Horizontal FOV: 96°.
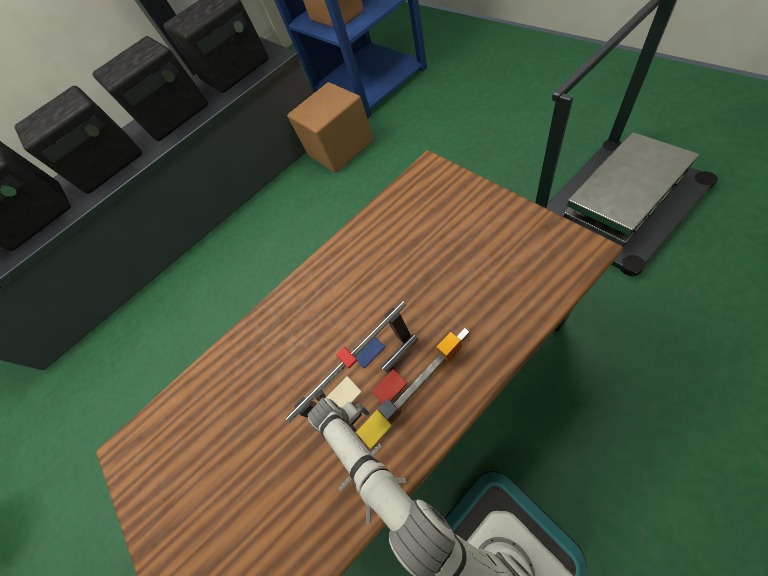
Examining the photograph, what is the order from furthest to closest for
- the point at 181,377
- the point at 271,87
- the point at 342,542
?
the point at 271,87
the point at 181,377
the point at 342,542

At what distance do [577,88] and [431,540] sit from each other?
3.488 meters

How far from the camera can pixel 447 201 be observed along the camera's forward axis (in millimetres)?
1654

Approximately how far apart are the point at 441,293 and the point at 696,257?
171.9 cm

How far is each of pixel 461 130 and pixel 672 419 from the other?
2.511 m

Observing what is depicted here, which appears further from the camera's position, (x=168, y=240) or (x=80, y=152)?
(x=168, y=240)

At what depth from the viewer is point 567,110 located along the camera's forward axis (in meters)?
1.611

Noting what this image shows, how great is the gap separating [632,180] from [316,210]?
2263 millimetres

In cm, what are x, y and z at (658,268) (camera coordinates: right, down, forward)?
(163.1, -11.6, 205.8)

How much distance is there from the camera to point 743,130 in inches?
92.51

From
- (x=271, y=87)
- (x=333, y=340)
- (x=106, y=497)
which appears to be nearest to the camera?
(x=333, y=340)

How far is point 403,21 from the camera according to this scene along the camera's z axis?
13.446ft

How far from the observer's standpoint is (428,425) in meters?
1.210

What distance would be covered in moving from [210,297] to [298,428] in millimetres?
1893

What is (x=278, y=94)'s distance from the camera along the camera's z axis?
287.9cm

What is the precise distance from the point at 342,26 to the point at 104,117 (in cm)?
183.6

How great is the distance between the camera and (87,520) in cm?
217.9

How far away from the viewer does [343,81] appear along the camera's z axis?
364.4cm

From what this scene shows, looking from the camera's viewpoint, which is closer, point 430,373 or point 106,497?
point 430,373

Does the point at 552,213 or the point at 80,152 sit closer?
the point at 552,213

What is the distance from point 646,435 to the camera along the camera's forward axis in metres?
1.699

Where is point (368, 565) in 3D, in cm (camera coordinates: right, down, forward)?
(-7.7, 138.1, 172.4)

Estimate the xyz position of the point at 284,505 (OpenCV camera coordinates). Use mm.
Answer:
(-345, 754, 1201)
